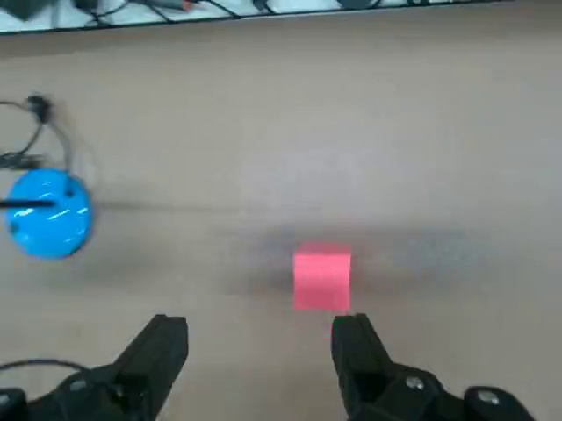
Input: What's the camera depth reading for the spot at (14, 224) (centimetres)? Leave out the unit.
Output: 51.7
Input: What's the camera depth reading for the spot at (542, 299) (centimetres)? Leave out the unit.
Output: 44.8
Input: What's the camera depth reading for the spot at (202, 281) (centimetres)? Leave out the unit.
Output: 49.9
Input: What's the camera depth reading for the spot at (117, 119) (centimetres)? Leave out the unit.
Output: 50.4
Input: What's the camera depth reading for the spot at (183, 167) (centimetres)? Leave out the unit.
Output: 49.5
